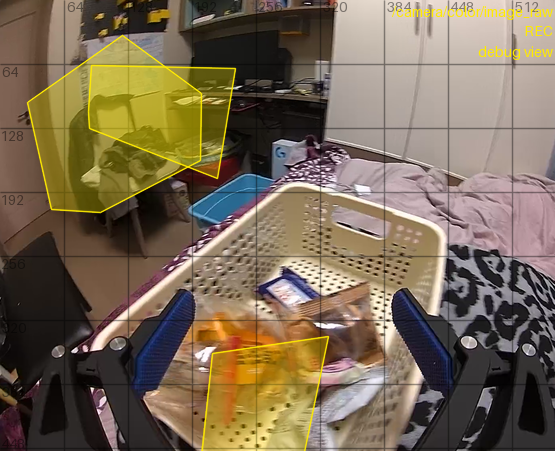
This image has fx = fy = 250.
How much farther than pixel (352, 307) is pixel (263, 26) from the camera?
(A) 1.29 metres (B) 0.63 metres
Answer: A
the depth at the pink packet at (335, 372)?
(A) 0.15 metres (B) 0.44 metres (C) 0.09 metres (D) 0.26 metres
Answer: A
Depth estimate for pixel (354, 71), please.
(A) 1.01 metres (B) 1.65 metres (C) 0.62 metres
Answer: A
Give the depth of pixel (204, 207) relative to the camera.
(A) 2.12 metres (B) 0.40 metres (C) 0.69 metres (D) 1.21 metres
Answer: D
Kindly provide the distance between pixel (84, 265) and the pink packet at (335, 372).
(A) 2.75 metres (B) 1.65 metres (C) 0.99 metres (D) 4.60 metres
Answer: B
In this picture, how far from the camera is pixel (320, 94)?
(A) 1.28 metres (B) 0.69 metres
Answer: A
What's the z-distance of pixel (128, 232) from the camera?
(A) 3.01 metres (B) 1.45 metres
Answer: B
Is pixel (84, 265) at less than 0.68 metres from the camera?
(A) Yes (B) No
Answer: B
